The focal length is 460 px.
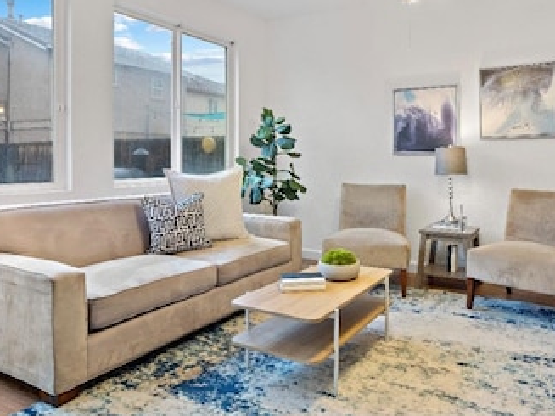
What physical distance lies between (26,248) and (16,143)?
85 cm

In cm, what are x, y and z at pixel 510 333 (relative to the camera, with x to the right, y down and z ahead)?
(148, 79, 282)

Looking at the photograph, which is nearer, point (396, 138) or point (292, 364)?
point (292, 364)

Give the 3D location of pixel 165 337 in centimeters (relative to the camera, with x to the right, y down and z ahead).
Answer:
(-60, 70, 270)

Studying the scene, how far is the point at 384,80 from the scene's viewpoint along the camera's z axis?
438 cm

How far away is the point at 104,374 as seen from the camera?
255 cm

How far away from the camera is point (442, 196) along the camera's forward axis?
4145 mm

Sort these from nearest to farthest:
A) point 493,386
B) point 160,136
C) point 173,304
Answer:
point 493,386 < point 173,304 < point 160,136

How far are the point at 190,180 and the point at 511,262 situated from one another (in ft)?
7.84

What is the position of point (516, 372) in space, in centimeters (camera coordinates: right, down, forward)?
(125, 85, 233)

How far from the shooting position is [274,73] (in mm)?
5114

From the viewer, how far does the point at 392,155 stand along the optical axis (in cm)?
440

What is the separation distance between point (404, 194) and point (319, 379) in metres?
2.26

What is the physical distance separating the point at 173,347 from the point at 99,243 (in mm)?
834

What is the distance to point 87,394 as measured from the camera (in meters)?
2.37

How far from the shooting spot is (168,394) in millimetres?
2321

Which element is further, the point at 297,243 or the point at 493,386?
the point at 297,243

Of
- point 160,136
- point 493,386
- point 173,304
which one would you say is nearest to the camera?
point 493,386

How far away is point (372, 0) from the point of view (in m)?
4.25

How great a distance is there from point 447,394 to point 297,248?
187 cm

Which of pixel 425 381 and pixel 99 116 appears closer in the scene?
pixel 425 381

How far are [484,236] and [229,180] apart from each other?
2275mm

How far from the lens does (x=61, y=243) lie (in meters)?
2.96
